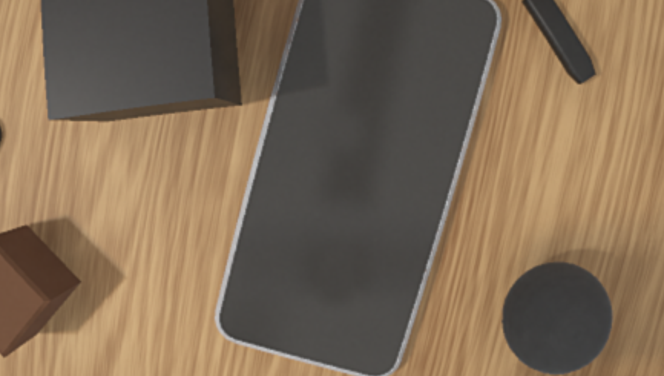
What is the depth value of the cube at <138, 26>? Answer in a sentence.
The cube at <138, 26> appears at a camera distance of 7.4in.
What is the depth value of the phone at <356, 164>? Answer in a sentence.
The phone at <356, 164> appears at a camera distance of 9.4in.
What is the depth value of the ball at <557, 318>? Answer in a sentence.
The ball at <557, 318> appears at a camera distance of 8.2in.
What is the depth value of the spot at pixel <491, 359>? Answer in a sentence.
The spot at pixel <491, 359> appears at a camera distance of 9.9in.
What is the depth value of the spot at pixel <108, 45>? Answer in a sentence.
The spot at pixel <108, 45> appears at a camera distance of 7.4in.
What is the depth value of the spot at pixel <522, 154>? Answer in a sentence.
The spot at pixel <522, 154> appears at a camera distance of 9.6in.
